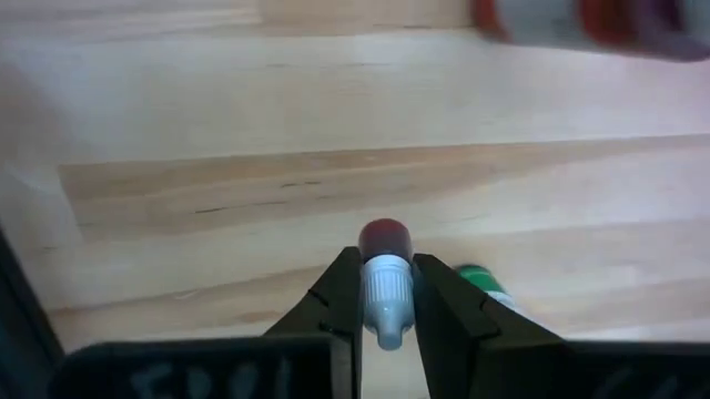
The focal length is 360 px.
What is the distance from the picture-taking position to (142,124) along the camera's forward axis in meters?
0.15

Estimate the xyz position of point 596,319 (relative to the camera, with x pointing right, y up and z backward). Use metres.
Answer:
(0.182, -0.089, -0.272)

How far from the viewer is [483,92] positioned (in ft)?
0.55

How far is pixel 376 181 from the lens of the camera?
0.18 meters

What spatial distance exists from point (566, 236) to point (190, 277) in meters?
0.22

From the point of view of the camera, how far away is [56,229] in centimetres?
15.8

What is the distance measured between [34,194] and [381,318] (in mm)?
158

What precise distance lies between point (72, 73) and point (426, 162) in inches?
5.89

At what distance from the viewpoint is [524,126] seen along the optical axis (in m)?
0.18

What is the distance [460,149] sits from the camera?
7.03 inches

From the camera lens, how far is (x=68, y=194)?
0.15m

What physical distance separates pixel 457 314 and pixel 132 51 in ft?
0.47

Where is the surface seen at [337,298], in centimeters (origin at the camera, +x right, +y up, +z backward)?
(-0.4, -2.0, -7.3)

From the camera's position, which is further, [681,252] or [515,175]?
[681,252]

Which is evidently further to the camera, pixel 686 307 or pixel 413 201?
pixel 686 307

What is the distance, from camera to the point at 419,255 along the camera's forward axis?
100 millimetres

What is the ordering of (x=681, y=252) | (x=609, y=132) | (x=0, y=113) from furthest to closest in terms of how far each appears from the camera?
(x=681, y=252) > (x=609, y=132) > (x=0, y=113)
